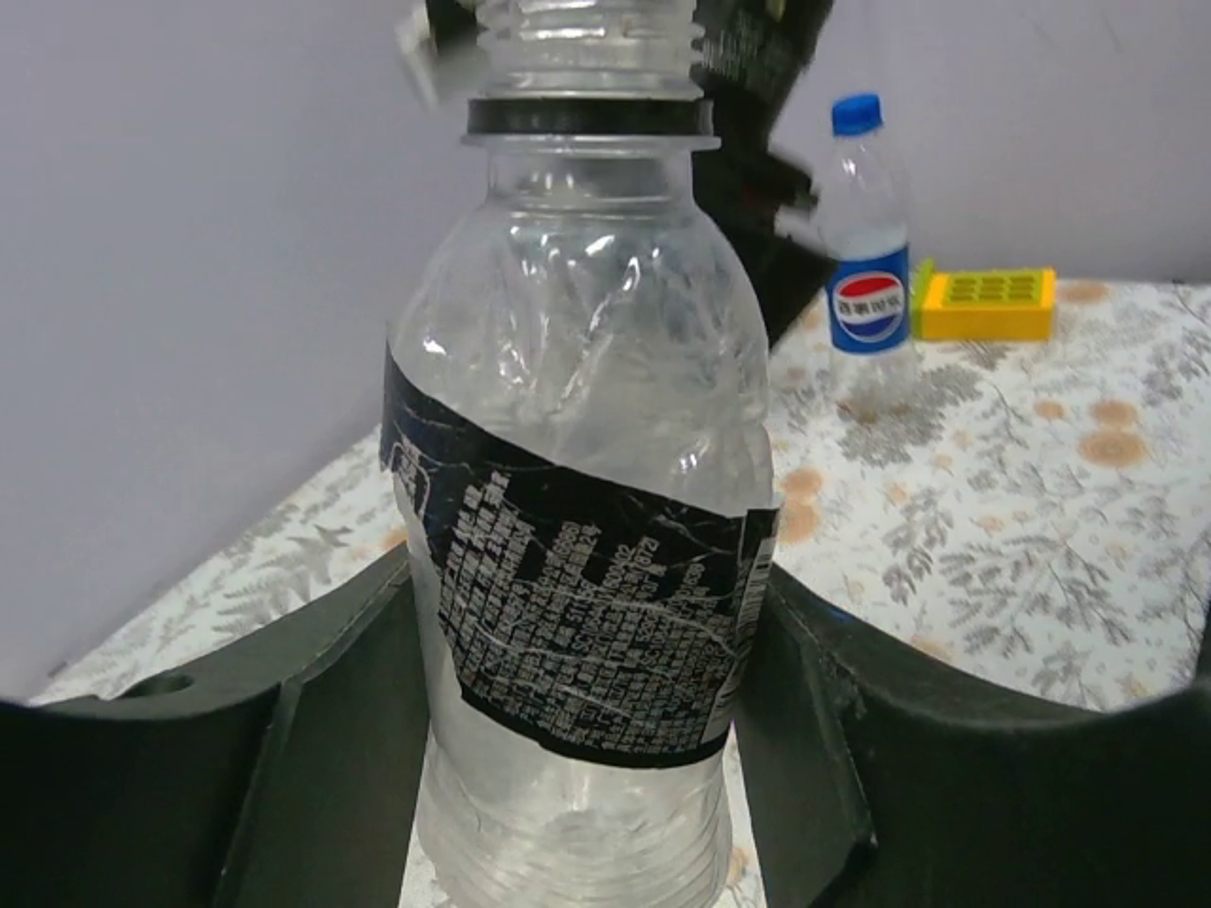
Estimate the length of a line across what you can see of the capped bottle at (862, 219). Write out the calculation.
True size ≈ 23.7 cm
Edge pixels: (856, 95), (874, 416)
Apparent size = sqrt((874 - 856)^2 + (416 - 95)^2) = 322 px
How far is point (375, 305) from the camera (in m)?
0.80
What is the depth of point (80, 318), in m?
0.59
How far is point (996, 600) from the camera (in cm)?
42.8
